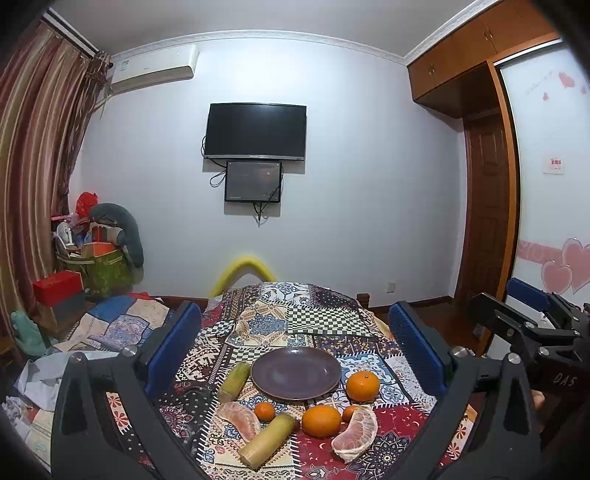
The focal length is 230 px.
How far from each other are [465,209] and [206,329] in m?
2.420

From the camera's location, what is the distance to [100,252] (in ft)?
3.648

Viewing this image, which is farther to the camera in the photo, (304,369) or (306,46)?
(306,46)

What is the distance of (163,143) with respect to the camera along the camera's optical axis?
1428 millimetres

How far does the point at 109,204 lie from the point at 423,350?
1939 millimetres

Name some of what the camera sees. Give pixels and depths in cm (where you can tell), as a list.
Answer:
- patchwork-covered table [295, 317]: 73.5 cm
- door [482, 206]: 159.8 cm
- green bin [99, 268]
- empty purple plate [295, 374]: 42.9 cm

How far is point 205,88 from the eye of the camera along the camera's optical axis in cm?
140.7

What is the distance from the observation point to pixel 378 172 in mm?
1709

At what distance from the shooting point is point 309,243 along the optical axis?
171.4 centimetres

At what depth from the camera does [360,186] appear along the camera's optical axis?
1.703 metres

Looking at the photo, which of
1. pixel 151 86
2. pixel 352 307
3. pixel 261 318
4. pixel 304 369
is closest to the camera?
pixel 304 369

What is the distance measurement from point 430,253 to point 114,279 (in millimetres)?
2680

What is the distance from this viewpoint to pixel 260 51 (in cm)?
140.8

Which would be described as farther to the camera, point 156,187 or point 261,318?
point 156,187

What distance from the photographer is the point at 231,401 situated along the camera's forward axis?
30.9 cm

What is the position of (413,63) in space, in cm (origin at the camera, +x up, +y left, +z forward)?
(167.8, -113.1, 147.7)

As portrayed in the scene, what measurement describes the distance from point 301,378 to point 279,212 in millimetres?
1326

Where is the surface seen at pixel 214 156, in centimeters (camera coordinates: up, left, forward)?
(56.9, 56.5, 144.2)
